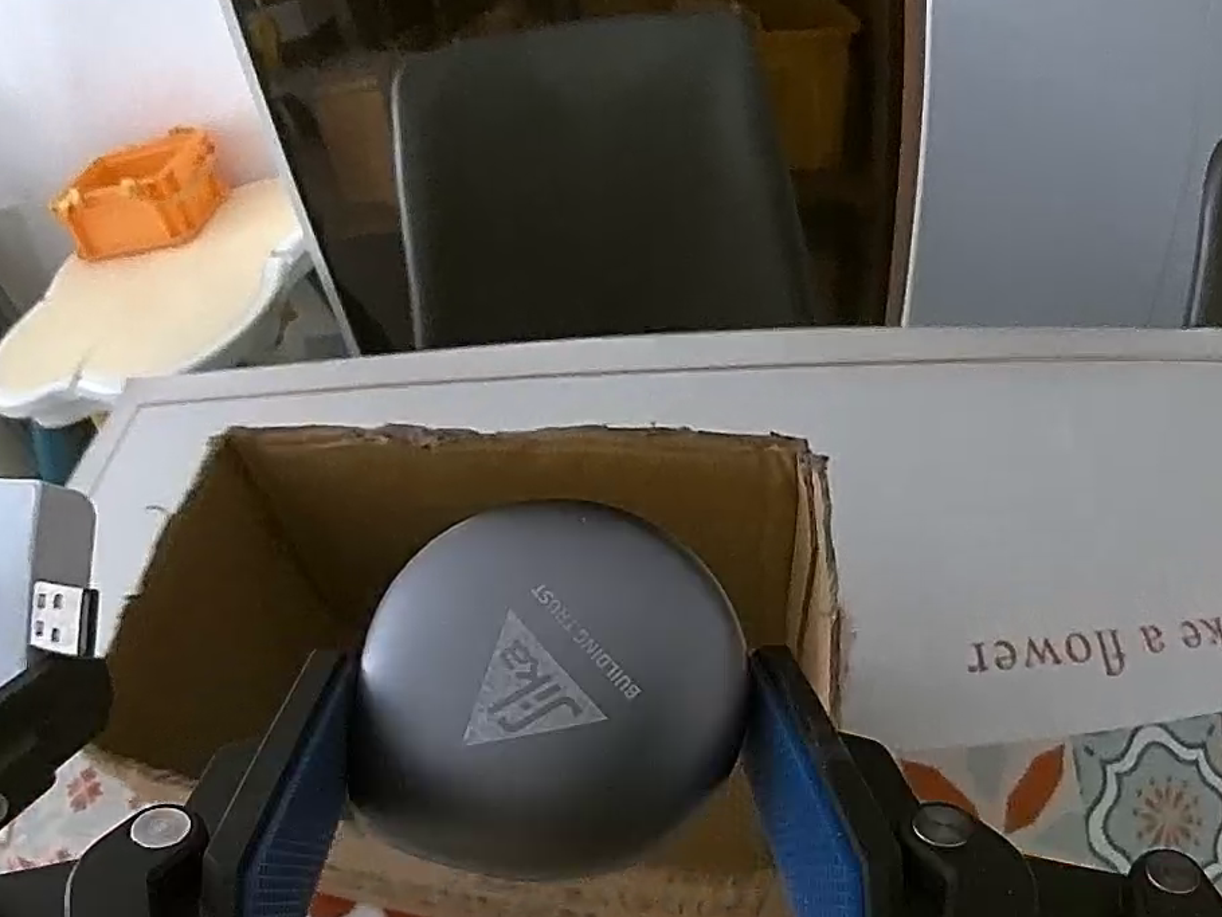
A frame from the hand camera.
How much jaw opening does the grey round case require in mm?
50 millimetres wide.

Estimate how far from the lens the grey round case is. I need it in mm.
Maybe 99 millimetres.

